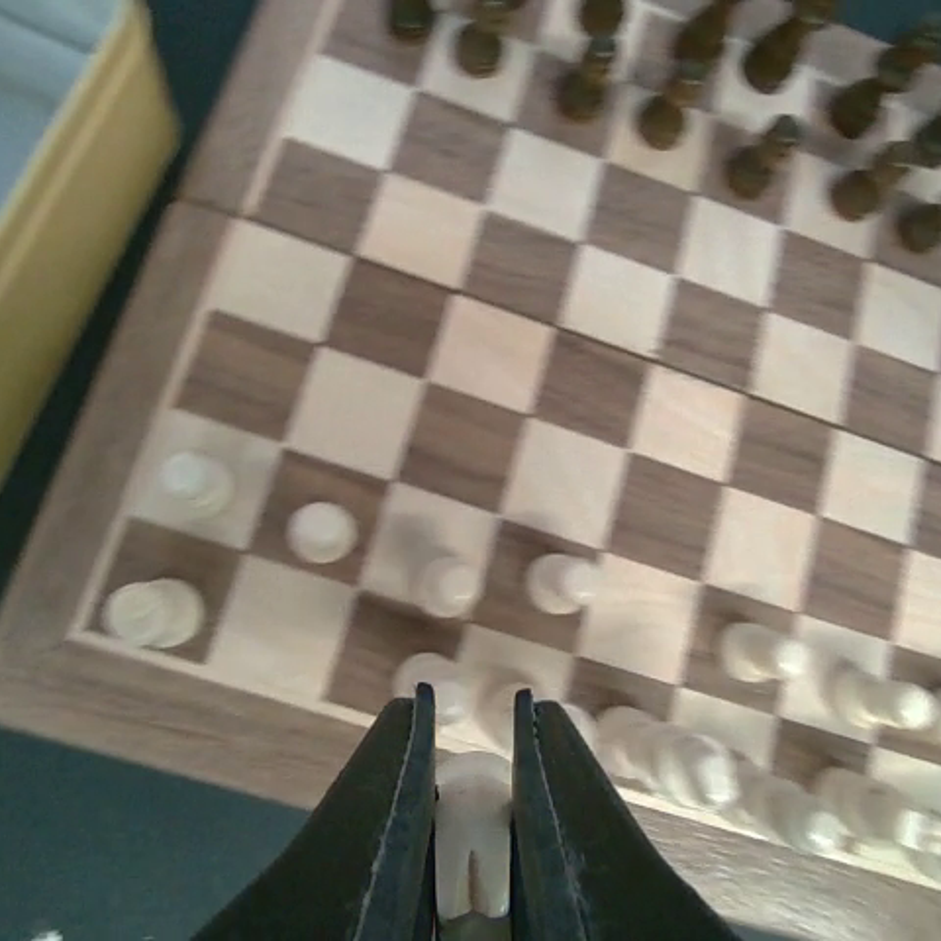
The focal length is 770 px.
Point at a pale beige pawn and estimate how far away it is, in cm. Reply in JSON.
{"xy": [159, 612], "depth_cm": 16.6}
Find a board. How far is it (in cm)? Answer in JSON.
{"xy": [498, 328], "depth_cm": 22.0}
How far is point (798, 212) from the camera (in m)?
0.245
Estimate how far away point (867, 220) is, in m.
0.249
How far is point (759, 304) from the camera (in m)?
0.236
